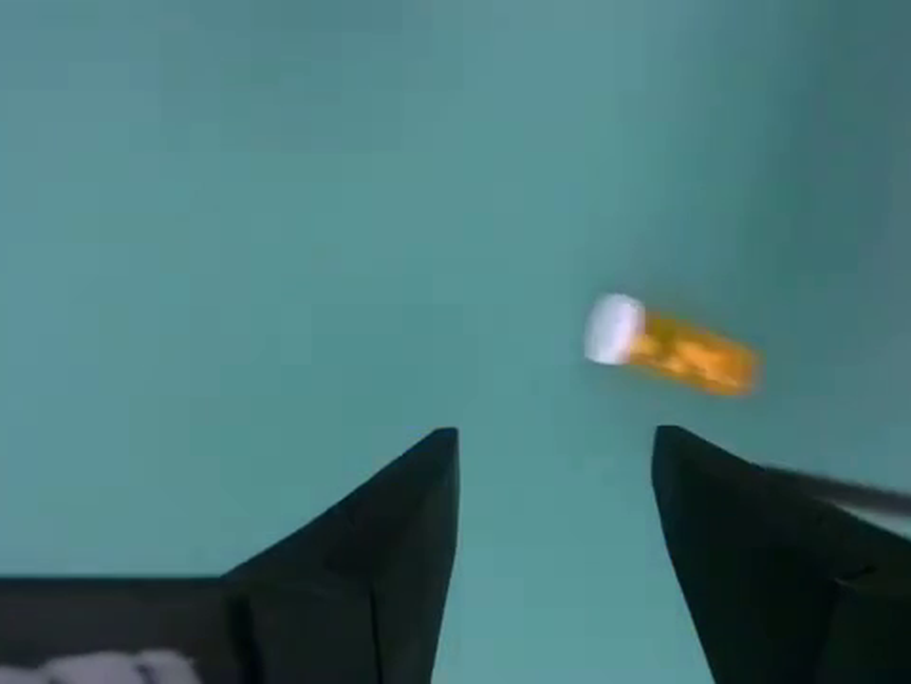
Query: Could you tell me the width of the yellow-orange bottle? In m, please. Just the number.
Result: 0.023
